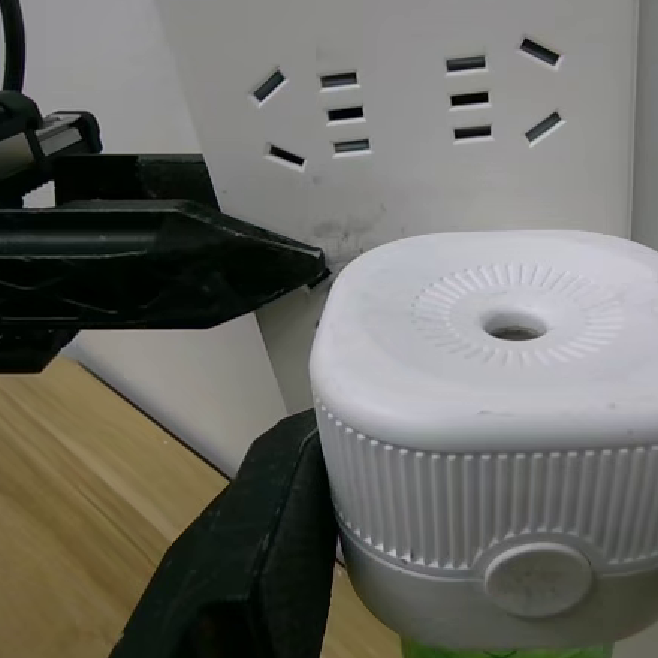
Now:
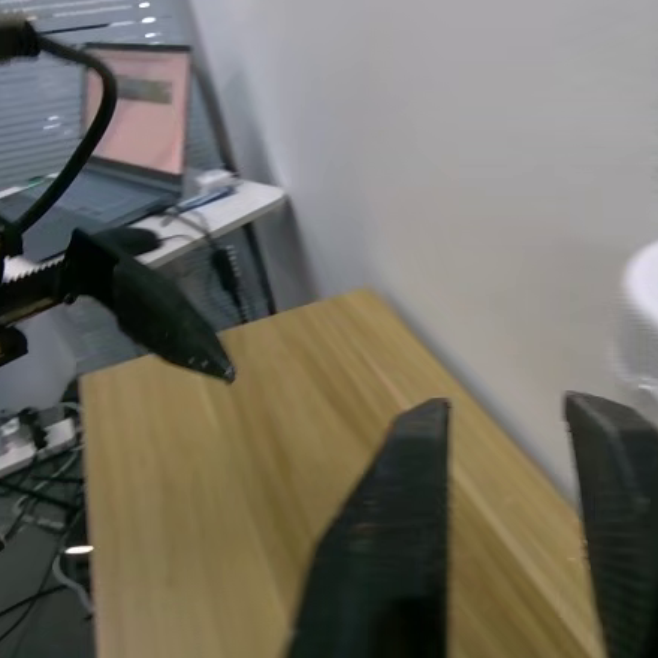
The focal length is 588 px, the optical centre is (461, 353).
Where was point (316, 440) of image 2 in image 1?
out of view
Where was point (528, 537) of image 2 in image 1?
hidden
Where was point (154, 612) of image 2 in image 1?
out of view
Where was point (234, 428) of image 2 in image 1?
out of view
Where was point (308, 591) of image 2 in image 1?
on the gripper
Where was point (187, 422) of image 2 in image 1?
out of view
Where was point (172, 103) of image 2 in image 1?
out of view
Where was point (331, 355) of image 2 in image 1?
[2, 433]
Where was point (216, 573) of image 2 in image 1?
out of view
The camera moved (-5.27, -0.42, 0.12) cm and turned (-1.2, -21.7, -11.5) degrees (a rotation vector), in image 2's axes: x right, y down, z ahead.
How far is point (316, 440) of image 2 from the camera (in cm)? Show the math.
Match in image 1: out of view, so can't triangulate
Depth by eye ≈ 49.3 cm
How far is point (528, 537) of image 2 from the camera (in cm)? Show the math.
Match in image 1: hidden, so can't triangulate
Depth by eye ≈ 40.3 cm
